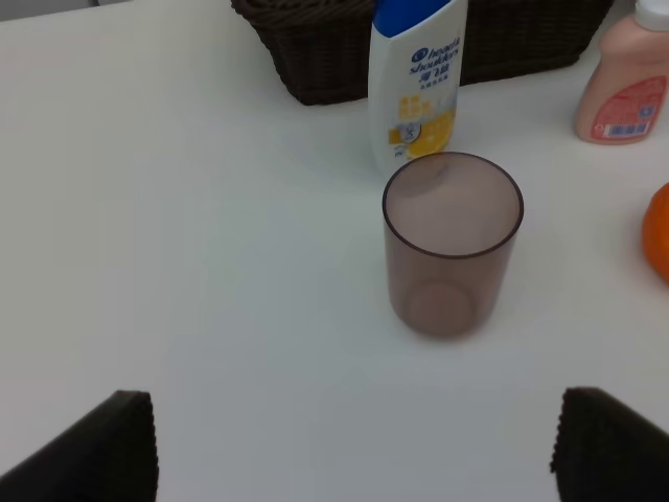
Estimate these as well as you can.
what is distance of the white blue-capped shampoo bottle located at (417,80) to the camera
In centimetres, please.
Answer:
36.7 centimetres.
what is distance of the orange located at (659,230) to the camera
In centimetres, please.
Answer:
38.7 centimetres.
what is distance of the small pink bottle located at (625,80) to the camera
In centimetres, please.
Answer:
42.9 centimetres.
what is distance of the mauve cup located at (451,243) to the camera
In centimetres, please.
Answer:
36.9 centimetres.
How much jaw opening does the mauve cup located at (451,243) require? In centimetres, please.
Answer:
6.7 centimetres.
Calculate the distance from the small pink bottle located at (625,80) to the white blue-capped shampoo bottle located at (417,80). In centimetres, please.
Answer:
16.0 centimetres.
